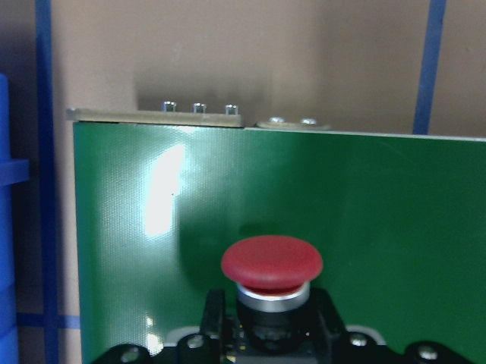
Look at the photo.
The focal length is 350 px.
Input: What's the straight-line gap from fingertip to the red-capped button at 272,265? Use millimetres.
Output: 35 mm
